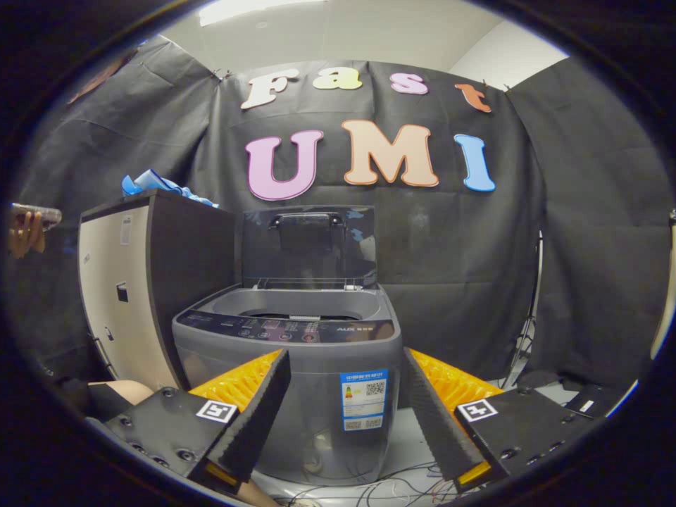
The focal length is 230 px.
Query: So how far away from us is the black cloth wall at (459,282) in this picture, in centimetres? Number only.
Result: 71.0
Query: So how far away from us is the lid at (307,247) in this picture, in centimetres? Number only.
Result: 54.9
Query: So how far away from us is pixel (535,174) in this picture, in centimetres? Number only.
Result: 65.2
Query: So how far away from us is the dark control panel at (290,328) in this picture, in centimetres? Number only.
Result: 28.9
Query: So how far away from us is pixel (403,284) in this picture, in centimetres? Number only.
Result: 72.6
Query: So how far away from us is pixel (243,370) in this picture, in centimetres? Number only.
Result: 10.8
